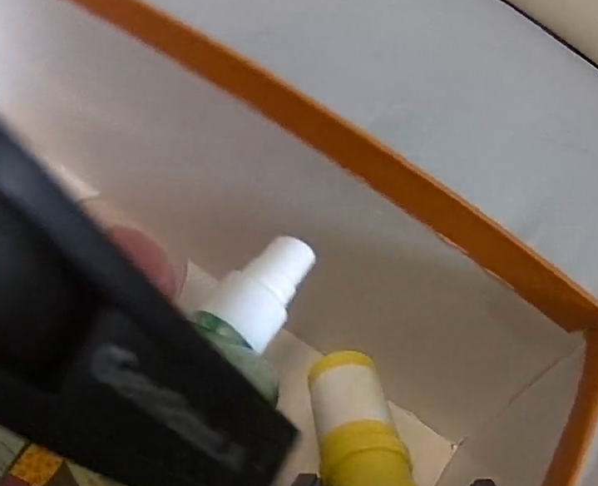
How far is the spot at x=535, y=204 from me, looking through this camera? In mm, please. Estimated at 379mm.
Distance of the spot at x=283, y=96 relative to the spot at x=303, y=25? In mm, please. I'd say 251mm.
Is the distance from the camera to the spot at x=283, y=96 smaller than the distance from the camera to the spot at x=83, y=40? Write 1 for yes and 0 for no. 1
